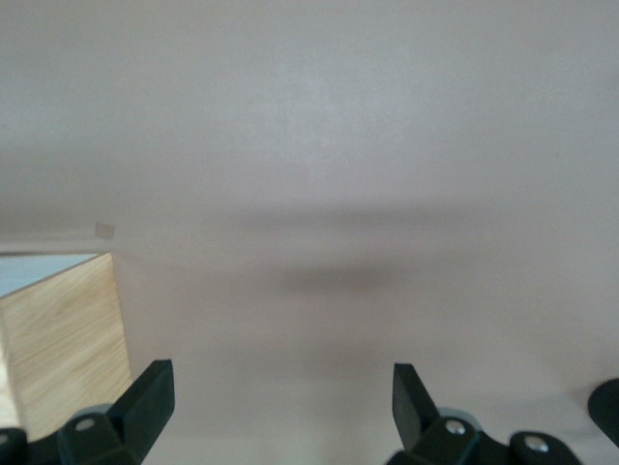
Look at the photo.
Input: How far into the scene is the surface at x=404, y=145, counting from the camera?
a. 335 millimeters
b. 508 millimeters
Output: b
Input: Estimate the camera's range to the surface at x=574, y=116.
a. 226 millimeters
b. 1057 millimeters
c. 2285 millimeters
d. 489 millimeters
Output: d
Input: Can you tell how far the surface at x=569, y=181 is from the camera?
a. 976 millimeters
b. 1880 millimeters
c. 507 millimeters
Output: c
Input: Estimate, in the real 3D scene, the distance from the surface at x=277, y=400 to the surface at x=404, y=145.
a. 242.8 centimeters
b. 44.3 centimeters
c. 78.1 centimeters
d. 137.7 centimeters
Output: b
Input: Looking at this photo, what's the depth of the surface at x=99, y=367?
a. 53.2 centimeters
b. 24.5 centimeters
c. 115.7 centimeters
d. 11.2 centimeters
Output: a
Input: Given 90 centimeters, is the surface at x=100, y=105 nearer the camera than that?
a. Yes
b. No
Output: a
